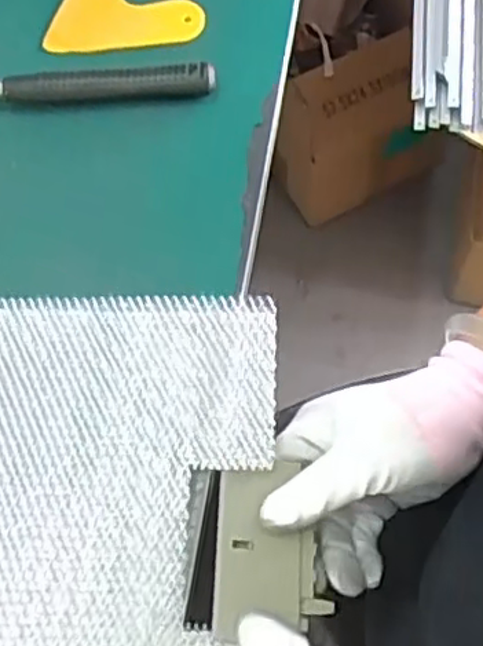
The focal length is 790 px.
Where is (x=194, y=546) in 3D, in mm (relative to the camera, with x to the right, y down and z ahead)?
(-23, 108, 392)

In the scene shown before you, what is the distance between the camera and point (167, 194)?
535 mm

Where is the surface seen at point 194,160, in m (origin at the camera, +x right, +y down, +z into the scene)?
(-0.031, -0.108, 0.523)

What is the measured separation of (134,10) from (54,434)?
0.296 m

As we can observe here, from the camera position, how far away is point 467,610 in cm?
34.6

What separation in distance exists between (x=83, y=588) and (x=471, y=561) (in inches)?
7.14

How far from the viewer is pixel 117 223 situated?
1.783 ft

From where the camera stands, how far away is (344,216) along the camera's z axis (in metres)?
1.336

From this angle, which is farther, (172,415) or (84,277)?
(84,277)

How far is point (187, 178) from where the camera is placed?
0.529 m

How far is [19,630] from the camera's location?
376 millimetres

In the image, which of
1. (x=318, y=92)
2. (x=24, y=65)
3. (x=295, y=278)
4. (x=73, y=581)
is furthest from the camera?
(x=295, y=278)

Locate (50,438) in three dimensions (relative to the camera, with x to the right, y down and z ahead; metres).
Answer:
(-0.098, 0.059, 0.411)

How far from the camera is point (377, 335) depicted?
120.7 cm

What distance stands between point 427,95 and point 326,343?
0.549 m

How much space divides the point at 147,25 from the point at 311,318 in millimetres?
756

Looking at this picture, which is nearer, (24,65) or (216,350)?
(216,350)

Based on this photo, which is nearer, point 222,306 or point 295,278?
point 222,306

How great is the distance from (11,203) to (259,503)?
0.268m

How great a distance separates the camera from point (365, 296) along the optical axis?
1.249m

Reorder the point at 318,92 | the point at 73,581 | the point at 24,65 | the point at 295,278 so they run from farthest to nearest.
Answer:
the point at 295,278, the point at 318,92, the point at 24,65, the point at 73,581

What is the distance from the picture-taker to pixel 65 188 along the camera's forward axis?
52.6 centimetres

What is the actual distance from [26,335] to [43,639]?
0.152m
